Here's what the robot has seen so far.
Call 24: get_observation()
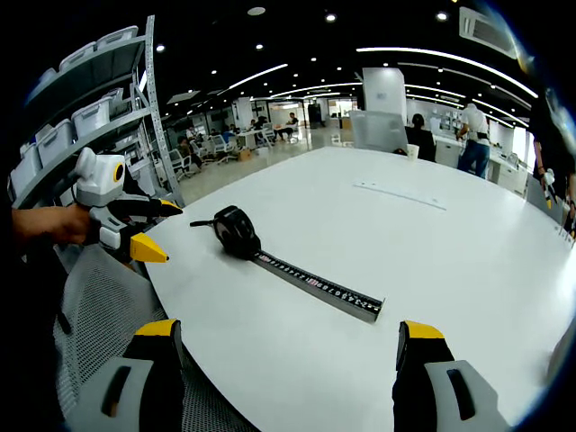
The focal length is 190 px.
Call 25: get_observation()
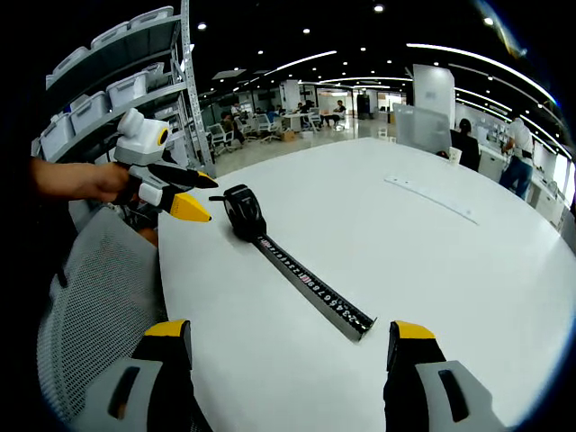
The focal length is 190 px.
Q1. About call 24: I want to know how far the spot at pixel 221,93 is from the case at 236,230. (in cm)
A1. roughly 581.8 centimetres

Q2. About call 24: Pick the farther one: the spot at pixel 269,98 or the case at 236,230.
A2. the spot at pixel 269,98

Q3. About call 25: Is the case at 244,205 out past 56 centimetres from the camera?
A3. no

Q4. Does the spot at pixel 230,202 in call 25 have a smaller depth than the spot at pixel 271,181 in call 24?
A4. yes

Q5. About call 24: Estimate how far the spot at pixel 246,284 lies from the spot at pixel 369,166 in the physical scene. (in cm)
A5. roughly 67.8 centimetres

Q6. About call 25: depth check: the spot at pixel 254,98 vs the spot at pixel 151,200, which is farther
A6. the spot at pixel 254,98

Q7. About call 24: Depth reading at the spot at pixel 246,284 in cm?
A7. roughly 28.2 centimetres

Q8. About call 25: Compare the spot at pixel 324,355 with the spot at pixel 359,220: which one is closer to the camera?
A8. the spot at pixel 324,355

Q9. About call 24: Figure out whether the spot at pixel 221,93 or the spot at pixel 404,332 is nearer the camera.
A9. the spot at pixel 404,332

